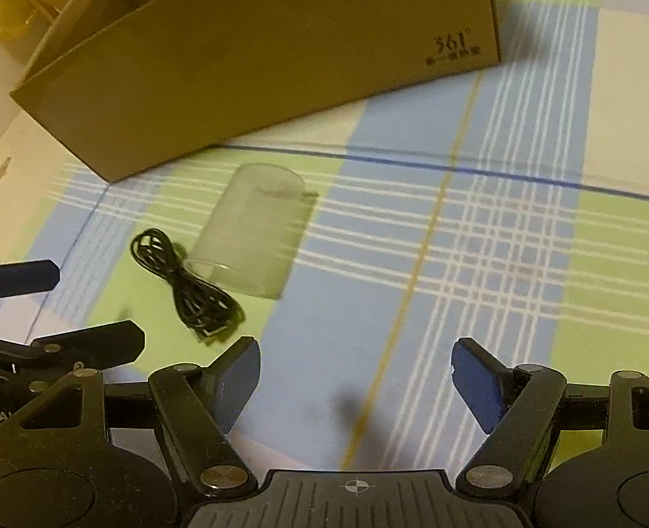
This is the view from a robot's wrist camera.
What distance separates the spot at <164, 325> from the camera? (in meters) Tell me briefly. Maybe 0.266 m.
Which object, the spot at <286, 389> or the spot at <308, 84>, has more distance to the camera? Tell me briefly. The spot at <308, 84>, by depth.
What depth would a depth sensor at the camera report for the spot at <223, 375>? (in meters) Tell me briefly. Roughly 0.106 m from the viewpoint.
